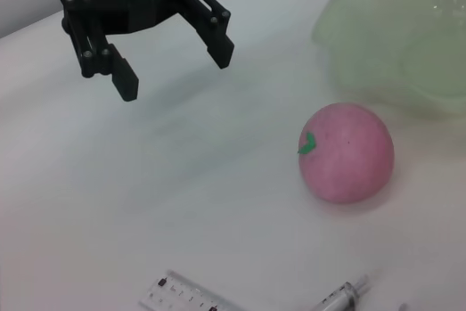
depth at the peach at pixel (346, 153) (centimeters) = 34
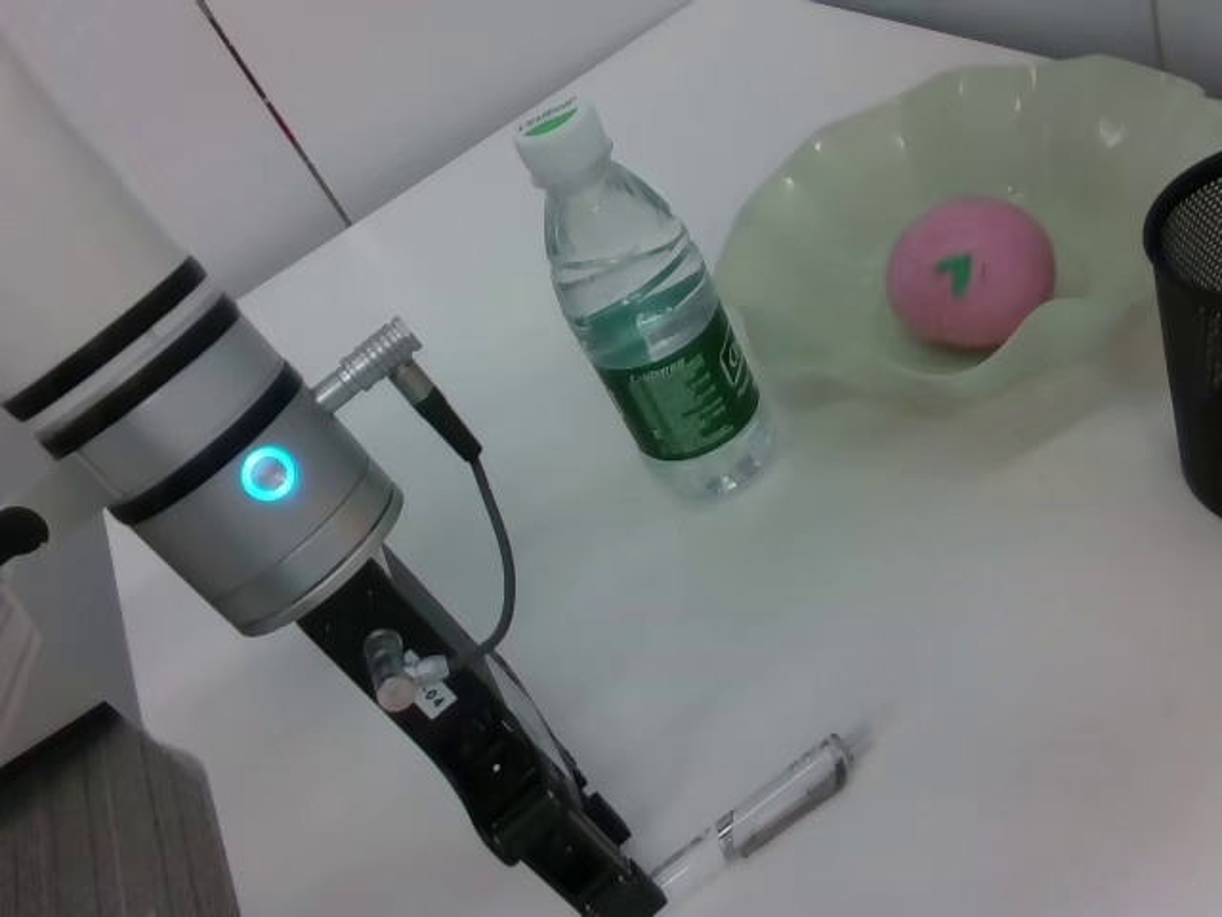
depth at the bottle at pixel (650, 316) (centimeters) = 45
